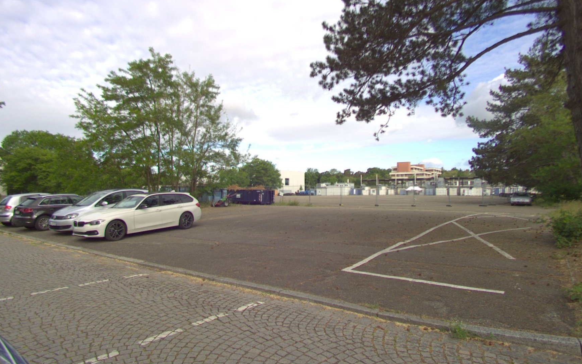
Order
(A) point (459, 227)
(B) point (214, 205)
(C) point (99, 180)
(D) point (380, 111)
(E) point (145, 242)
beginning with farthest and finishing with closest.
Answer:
(B) point (214, 205)
(C) point (99, 180)
(D) point (380, 111)
(A) point (459, 227)
(E) point (145, 242)

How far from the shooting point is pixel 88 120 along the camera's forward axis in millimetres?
18045

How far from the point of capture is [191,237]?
10.6 meters

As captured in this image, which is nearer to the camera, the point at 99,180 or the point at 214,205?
the point at 99,180

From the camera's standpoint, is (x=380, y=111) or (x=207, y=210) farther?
(x=207, y=210)

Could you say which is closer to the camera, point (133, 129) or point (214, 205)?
point (133, 129)

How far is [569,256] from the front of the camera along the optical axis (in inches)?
272

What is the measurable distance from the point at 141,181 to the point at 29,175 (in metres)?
63.8

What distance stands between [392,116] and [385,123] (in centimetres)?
55

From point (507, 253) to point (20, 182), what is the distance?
282 ft

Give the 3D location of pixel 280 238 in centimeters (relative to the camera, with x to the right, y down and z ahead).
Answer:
(-34, 167, 1013)

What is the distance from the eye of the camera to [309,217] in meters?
16.6

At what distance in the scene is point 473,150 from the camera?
41057 millimetres

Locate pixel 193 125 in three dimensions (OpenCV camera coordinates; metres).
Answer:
(-7.87, -4.41, 26.66)

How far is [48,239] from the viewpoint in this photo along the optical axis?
11.4 meters

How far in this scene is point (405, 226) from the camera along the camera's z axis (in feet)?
40.3

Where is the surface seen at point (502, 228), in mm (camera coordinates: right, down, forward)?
(7015, 1511, 11554)

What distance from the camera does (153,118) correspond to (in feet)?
62.2

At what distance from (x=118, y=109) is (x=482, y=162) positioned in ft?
132

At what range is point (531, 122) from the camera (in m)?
37.3

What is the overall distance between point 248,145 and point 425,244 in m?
19.2

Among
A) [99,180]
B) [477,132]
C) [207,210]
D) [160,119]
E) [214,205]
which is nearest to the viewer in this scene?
[99,180]

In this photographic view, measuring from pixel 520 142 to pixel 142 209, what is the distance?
124ft
